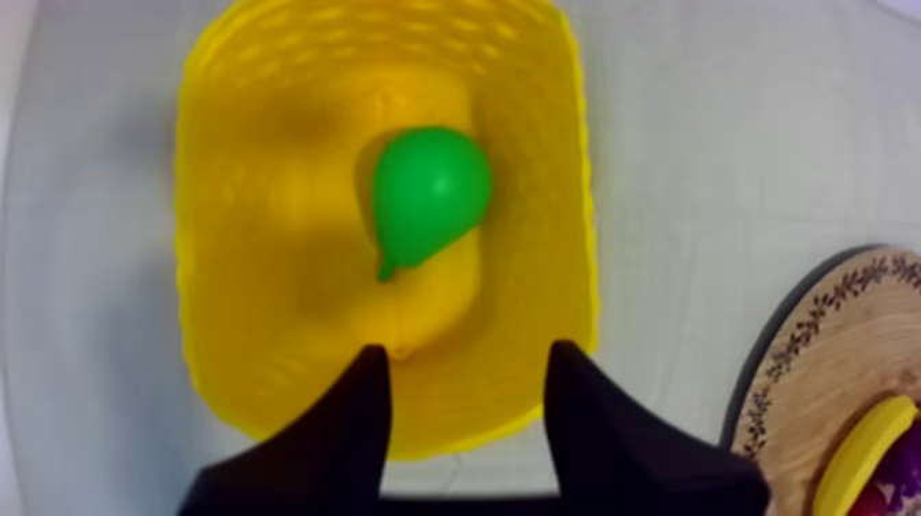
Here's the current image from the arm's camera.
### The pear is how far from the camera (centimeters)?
~27.3 centimetres

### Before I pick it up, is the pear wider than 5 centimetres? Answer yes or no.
yes

